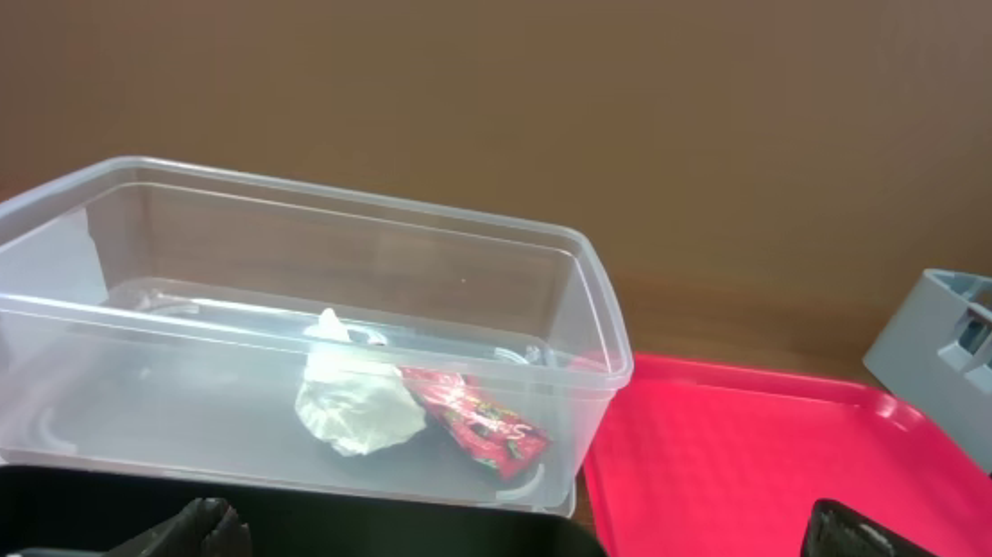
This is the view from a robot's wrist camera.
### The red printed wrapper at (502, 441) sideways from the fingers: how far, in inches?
0.5 in left

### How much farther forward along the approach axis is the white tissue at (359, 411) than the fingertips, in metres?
0.152 m

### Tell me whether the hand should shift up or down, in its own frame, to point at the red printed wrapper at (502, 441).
down

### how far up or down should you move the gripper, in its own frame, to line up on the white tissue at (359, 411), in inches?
3.2 in down

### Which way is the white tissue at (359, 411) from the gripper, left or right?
left

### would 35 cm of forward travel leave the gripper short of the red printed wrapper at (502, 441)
no

